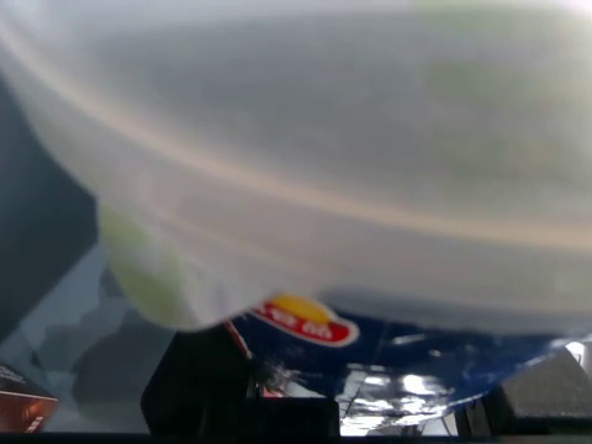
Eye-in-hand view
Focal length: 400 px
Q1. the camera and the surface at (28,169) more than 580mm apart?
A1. No

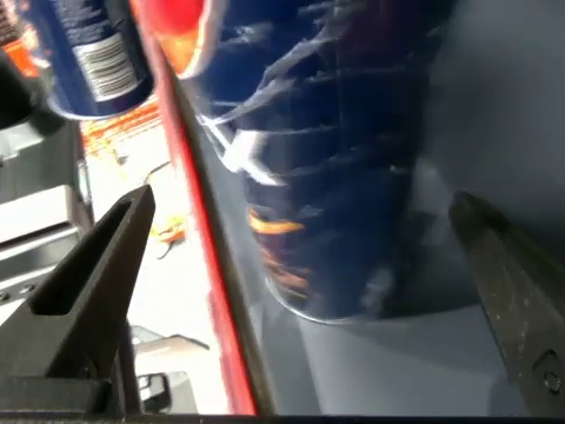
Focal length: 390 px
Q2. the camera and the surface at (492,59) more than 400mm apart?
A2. No

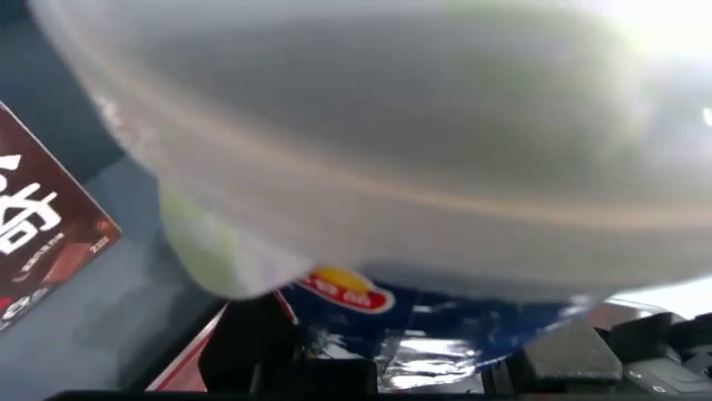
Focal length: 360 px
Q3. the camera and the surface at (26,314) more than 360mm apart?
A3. No

